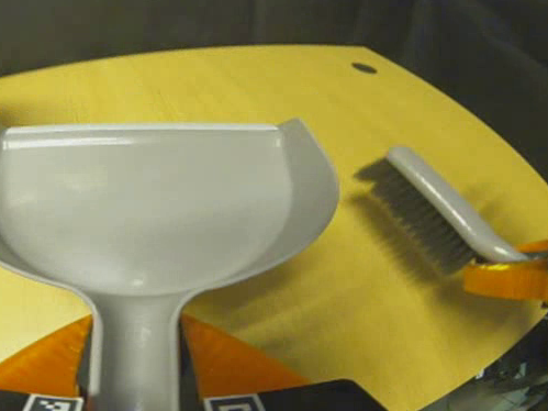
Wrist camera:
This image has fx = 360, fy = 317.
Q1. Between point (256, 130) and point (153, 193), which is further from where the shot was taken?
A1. Point (256, 130).

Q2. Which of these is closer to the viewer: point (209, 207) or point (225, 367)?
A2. Point (225, 367).

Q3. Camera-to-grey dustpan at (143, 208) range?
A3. 16.0 cm.

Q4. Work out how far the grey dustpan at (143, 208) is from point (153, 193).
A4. 1.0 cm.

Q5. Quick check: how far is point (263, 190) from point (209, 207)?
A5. 3.1 cm.

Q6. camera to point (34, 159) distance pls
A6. 15.4 cm.

